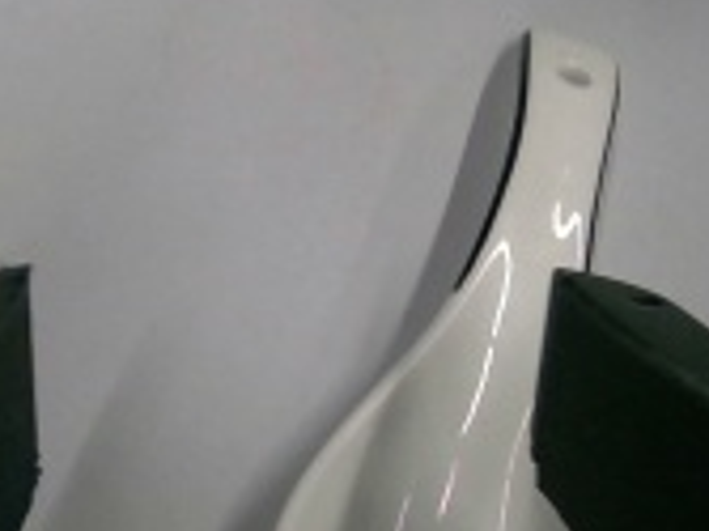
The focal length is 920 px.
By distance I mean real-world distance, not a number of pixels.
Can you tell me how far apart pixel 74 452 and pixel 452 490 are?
0.05 m

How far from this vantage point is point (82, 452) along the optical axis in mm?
119

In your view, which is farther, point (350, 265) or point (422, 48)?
point (422, 48)

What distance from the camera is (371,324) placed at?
5.51 inches

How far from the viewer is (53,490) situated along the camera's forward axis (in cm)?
11.6

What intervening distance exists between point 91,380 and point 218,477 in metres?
0.02

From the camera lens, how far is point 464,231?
15.2 cm

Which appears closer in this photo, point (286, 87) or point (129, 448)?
point (129, 448)

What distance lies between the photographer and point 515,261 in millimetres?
122

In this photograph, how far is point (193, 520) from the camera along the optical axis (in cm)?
11.8

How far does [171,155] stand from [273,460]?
5.3 centimetres

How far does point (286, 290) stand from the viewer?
0.14 metres

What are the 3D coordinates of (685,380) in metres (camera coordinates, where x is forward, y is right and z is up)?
(0.077, 0.026, -0.009)

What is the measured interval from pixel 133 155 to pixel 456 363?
0.07 metres

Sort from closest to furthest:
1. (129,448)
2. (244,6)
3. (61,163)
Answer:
(129,448)
(61,163)
(244,6)

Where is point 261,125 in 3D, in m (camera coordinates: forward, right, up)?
(0.155, -0.016, 0.023)

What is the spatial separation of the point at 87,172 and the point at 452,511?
79mm

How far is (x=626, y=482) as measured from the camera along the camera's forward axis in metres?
0.08

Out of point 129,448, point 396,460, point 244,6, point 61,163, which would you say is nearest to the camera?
point 396,460

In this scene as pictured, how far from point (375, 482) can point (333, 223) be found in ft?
0.19

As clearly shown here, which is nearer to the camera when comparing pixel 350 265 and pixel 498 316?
pixel 498 316

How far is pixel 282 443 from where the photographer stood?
0.416 ft

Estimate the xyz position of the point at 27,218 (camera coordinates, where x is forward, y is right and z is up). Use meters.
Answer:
(0.135, -0.050, 0.007)
